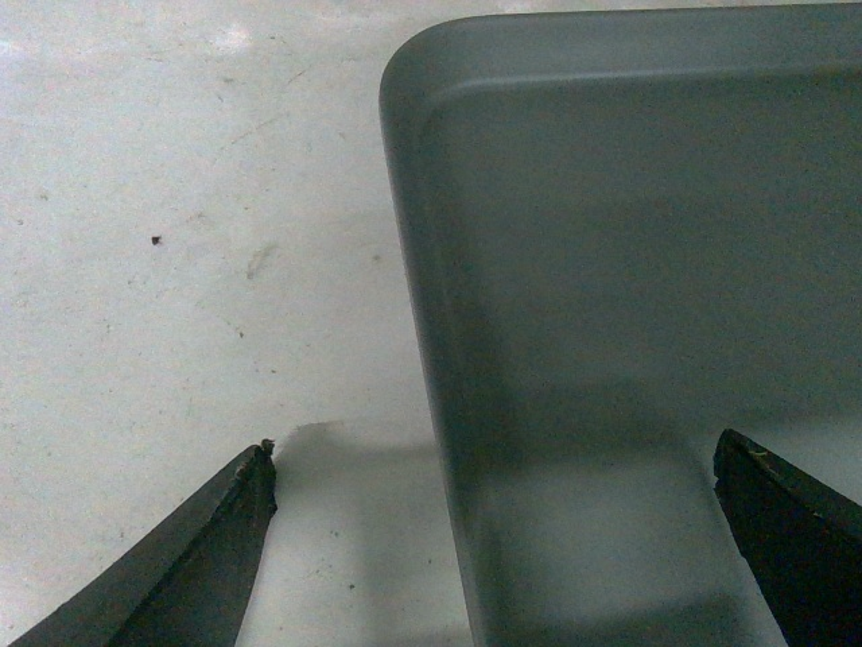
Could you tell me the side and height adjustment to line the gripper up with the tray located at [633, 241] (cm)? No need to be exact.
right: 4, then up: 2
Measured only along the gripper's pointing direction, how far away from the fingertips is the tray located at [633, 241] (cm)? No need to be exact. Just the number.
6
